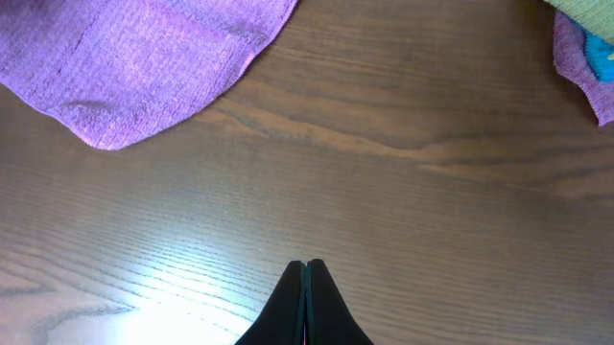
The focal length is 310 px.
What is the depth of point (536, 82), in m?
0.279
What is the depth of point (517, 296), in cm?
26.4
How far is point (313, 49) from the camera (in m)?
0.295
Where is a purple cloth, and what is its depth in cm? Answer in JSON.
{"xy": [572, 66], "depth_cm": 26.6}
